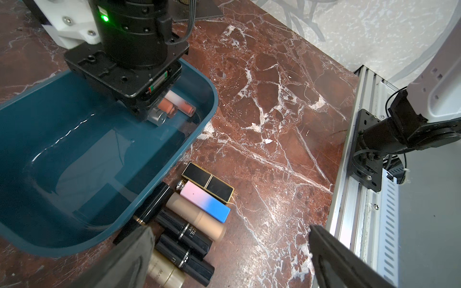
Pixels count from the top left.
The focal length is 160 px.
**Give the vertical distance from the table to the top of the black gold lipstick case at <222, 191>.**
Its top is 22 millimetres up.

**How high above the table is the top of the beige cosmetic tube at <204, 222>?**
It reaches 18 millimetres.

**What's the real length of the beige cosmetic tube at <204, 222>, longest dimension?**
Roughly 83 millimetres at its longest.

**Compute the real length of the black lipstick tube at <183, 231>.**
76 millimetres or so.

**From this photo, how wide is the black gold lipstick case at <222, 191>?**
I'd estimate 23 millimetres.

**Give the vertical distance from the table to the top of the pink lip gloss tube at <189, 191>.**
Its top is 19 millimetres up.

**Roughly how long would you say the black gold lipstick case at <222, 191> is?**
About 74 millimetres.

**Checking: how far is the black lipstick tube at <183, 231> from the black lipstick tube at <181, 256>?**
I'd say 24 millimetres.

